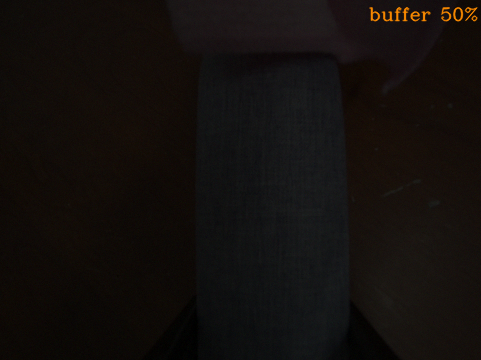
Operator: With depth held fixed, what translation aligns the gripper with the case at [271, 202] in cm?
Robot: I'd say 0.0 centimetres to the right and 5.2 centimetres up.
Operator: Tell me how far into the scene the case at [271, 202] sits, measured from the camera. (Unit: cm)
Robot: Estimated at 6.8 centimetres.
